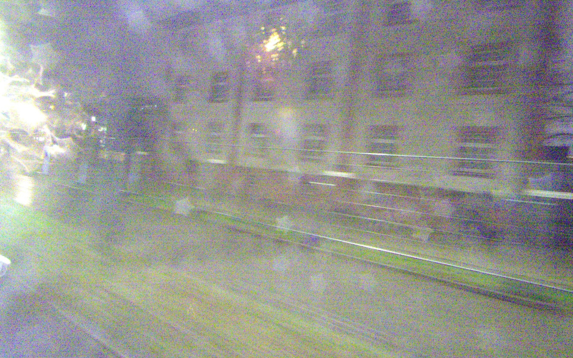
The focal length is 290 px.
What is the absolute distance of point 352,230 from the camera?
8.48 meters

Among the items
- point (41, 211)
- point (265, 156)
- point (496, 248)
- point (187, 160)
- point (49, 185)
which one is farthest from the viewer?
point (187, 160)

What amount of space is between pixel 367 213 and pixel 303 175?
402 cm

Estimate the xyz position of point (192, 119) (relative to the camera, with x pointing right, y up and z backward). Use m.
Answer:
(-6.79, 4.63, -21.00)

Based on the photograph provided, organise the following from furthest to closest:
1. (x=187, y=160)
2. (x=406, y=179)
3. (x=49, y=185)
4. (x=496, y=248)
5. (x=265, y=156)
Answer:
(x=187, y=160), (x=265, y=156), (x=406, y=179), (x=49, y=185), (x=496, y=248)

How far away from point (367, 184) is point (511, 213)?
5752 millimetres

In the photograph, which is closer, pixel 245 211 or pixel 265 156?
pixel 245 211

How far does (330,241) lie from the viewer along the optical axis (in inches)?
252

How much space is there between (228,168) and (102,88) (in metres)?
15.6

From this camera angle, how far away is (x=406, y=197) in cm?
1344

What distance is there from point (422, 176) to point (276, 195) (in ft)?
25.4

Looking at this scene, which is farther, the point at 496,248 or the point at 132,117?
the point at 496,248

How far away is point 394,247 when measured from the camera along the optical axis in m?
6.78

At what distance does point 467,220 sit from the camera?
39.9ft

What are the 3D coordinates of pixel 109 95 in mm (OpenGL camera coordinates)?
(-2156, 1070, -3570)

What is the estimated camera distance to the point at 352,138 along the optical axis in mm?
14887

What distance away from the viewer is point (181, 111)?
855 inches

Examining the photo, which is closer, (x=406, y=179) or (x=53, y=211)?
(x=53, y=211)

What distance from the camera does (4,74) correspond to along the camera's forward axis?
6.68m

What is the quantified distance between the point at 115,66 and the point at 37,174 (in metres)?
13.6

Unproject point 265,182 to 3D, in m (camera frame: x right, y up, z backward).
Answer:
(-1.31, 0.28, -17.46)

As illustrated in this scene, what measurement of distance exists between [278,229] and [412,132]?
369 inches

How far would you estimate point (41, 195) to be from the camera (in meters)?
8.73
